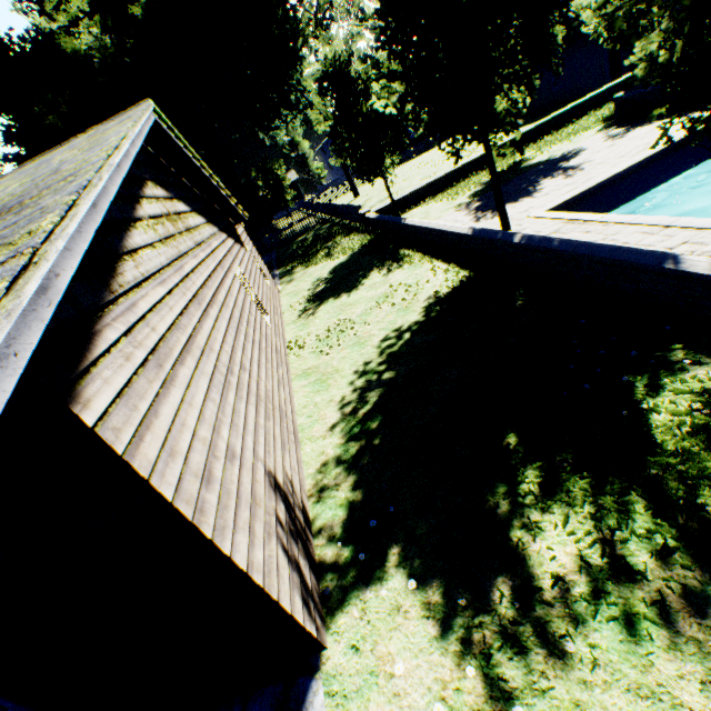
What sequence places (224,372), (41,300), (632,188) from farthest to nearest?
(632,188), (224,372), (41,300)

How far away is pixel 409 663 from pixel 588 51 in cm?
3548

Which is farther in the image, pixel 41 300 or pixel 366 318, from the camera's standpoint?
pixel 366 318

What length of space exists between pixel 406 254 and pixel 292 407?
313 inches

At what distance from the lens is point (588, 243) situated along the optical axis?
5.94 meters

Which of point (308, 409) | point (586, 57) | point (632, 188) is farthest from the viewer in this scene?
point (586, 57)

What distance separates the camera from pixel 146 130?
4816 mm

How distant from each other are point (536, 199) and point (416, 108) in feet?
17.6

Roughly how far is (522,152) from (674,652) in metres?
20.6

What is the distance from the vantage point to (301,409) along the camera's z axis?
7.25m

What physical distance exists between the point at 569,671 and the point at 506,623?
19.5 inches

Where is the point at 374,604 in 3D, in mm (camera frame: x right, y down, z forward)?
(195, 2506, 3572)

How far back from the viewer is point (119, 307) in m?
3.00

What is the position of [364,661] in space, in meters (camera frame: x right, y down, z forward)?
(0.09, 2.77, 3.21)

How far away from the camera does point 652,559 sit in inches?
115

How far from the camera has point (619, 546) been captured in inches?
122

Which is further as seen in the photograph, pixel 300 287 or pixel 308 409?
pixel 300 287

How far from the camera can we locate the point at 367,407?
250 inches

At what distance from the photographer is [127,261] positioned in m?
3.55

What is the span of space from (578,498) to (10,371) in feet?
14.3

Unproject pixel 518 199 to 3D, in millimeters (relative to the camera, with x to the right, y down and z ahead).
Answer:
(5708, -5475, 12469)

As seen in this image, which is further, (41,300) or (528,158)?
(528,158)

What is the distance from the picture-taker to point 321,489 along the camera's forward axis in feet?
17.0
